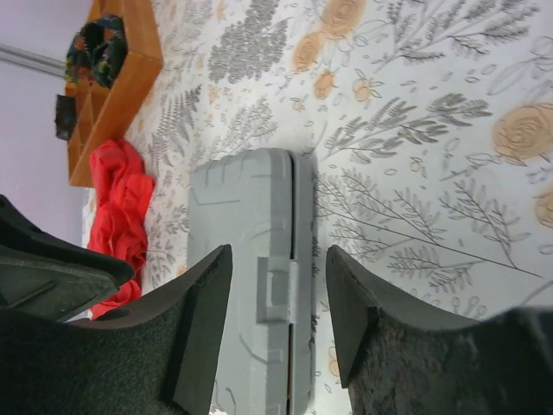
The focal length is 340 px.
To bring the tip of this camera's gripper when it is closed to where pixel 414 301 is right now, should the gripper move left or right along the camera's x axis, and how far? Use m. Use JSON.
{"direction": "right", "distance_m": 0.035}

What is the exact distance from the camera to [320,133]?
0.853 ft

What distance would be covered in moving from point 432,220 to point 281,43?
0.21 meters

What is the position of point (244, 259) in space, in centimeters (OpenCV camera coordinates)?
(-2.4, 3.4, 24.0)

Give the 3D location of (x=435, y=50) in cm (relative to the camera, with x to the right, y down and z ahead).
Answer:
(9.2, -9.5, 19.9)

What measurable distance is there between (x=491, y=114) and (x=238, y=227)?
169 mm

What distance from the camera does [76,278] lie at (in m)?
0.21

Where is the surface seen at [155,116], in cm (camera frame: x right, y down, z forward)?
(-18.1, -13.9, 49.1)

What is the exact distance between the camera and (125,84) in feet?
1.60

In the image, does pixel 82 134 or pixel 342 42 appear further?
pixel 82 134

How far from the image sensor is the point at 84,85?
2.116 ft

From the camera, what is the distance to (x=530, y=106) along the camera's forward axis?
163mm

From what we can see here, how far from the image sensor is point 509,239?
166 mm

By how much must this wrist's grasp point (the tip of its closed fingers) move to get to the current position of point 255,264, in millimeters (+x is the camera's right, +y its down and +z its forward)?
(-16, 18, 81)

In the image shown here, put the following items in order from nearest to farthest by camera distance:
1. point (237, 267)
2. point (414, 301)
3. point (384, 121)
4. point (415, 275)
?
1. point (414, 301)
2. point (415, 275)
3. point (384, 121)
4. point (237, 267)

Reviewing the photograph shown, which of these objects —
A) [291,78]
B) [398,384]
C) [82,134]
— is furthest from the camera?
[82,134]

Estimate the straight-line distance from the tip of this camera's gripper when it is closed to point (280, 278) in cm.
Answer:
8.2

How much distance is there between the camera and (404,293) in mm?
92

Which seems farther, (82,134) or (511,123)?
(82,134)

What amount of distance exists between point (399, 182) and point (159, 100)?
1.296ft

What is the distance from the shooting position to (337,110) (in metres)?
0.25

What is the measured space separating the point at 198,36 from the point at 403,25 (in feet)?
0.93

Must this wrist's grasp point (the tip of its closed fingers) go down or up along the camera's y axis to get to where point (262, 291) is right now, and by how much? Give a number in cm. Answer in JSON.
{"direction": "down", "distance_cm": 3.5}

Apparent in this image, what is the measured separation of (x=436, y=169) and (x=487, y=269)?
60mm

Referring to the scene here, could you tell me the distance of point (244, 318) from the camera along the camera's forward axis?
0.775 ft

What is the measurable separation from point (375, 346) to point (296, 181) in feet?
0.58

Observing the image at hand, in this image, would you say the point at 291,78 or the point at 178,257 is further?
the point at 178,257
